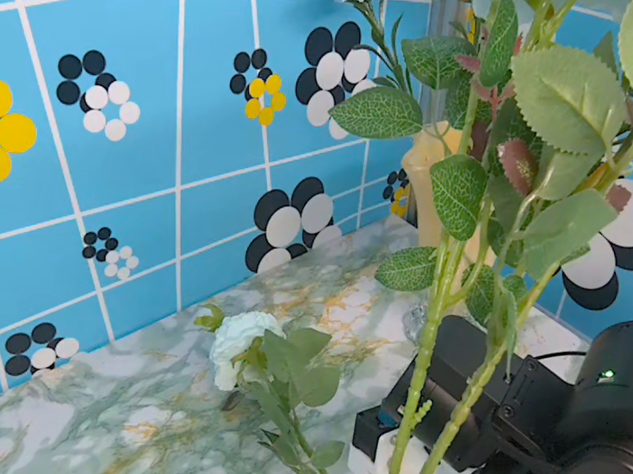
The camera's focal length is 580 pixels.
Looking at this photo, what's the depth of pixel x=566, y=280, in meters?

approximately 0.792 m

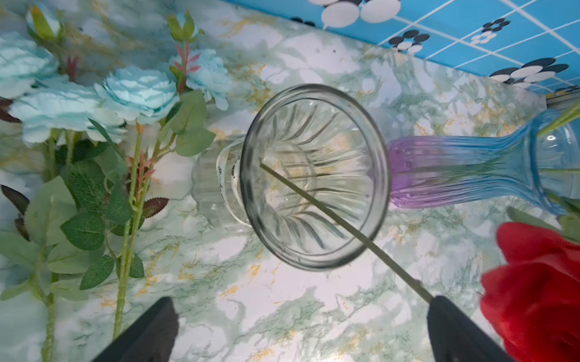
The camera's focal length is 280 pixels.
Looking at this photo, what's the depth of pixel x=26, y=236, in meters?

approximately 0.258 m

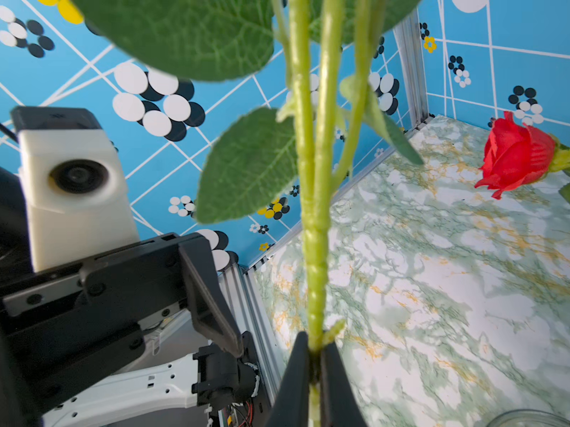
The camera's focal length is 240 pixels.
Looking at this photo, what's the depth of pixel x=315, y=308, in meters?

approximately 0.078 m

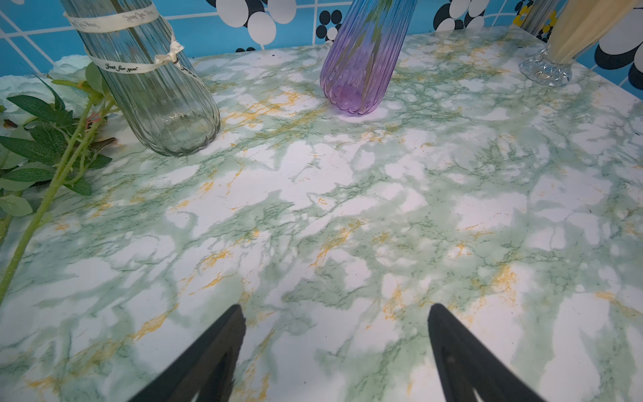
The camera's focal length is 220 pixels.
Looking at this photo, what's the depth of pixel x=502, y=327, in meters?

approximately 0.214 m

